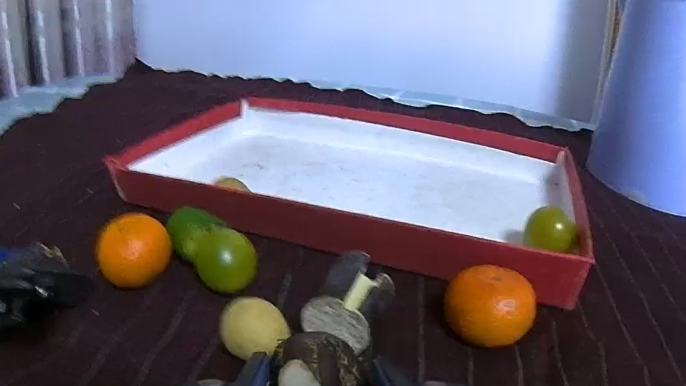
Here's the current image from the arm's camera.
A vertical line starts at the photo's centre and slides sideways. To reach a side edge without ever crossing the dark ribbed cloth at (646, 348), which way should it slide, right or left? left
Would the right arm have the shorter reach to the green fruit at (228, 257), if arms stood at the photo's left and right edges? no
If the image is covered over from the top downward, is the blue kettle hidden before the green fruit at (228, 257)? yes
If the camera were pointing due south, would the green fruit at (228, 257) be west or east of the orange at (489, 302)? east
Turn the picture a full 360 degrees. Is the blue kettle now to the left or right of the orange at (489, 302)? right
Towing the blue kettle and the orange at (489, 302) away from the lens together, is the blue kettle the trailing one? no
